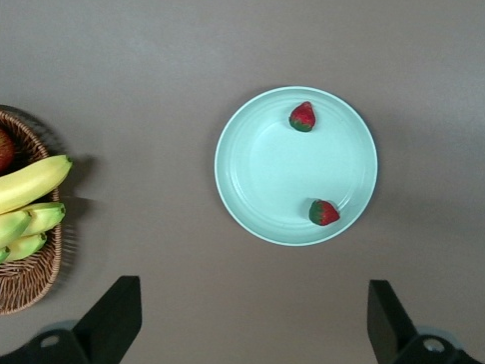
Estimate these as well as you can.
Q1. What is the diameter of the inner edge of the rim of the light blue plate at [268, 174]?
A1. 189 mm

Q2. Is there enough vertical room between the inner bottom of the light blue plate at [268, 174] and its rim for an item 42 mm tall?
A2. No

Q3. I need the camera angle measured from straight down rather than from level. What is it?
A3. 15°

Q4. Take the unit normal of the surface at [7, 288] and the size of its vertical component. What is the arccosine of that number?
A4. 29°

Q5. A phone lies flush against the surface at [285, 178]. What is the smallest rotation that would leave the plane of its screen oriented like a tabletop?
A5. 1°

